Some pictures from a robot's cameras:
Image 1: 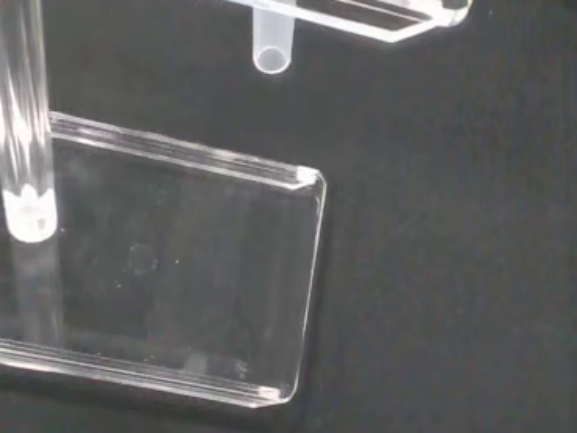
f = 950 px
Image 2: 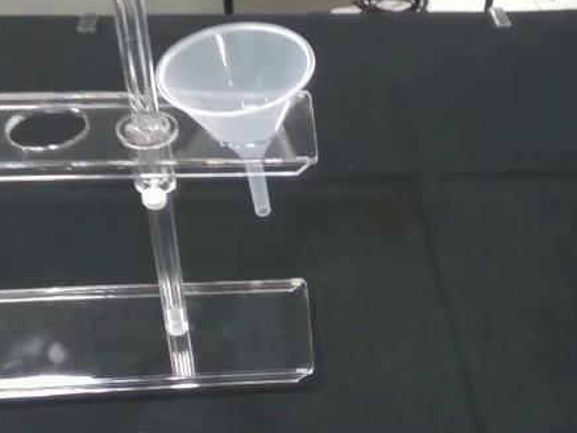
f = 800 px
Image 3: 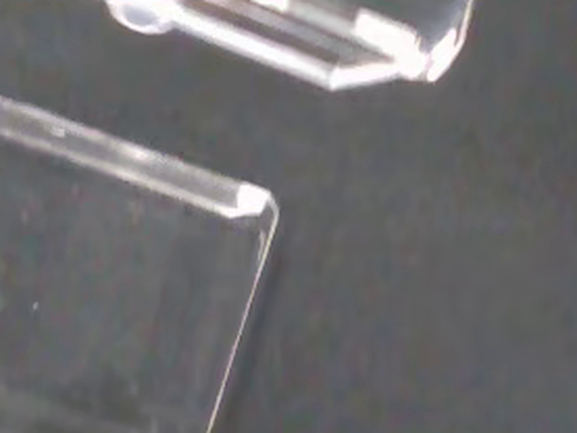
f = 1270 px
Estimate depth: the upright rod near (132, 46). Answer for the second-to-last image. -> 44.1 cm
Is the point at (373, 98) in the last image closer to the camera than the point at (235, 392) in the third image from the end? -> No
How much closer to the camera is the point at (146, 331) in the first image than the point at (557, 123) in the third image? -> 7.0 cm
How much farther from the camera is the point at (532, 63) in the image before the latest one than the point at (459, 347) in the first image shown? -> 56.3 cm
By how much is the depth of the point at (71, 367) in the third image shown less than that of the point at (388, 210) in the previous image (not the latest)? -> 38.9 cm
